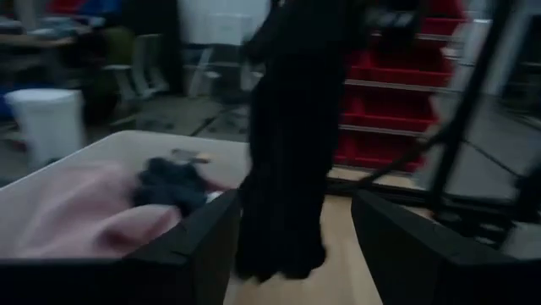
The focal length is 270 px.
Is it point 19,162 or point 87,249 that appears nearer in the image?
point 87,249

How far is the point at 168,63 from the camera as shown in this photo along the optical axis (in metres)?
3.672

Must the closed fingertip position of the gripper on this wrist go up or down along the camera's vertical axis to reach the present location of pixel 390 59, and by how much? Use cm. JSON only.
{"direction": "up", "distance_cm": 73.4}

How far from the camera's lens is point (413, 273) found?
0.223 feet

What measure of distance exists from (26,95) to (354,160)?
108.62 inches

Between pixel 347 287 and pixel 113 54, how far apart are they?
3.408 m

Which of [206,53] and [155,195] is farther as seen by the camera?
[206,53]

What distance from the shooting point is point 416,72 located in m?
2.004

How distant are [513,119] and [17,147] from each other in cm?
751.1

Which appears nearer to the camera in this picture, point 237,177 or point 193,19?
point 237,177

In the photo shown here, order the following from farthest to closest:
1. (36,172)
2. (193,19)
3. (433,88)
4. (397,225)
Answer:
1. (193,19)
2. (433,88)
3. (36,172)
4. (397,225)

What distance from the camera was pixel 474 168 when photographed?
327.3cm

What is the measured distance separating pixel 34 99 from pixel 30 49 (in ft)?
3.380

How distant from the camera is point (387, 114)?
7.149ft

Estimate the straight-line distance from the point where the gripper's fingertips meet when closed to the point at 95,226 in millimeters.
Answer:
273

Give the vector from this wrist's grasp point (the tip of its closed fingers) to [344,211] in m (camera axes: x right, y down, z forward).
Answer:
(0.183, 0.132, 0.624)

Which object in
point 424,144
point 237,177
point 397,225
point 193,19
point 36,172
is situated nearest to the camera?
point 397,225

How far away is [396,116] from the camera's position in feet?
7.130

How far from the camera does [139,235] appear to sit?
0.313m

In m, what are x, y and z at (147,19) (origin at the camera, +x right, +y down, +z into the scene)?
(-1.524, -1.651, 3.304)

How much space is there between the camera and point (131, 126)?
3209 millimetres

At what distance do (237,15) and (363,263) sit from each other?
398.3cm

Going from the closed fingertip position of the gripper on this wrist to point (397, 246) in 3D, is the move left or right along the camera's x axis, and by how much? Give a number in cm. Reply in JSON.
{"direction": "right", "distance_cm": 2.4}

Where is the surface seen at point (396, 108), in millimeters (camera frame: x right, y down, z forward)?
(1017, -375, 2230)

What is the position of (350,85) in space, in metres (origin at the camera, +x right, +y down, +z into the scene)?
(0.611, -0.539, 2.144)

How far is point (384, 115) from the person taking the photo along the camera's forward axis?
217.0 centimetres
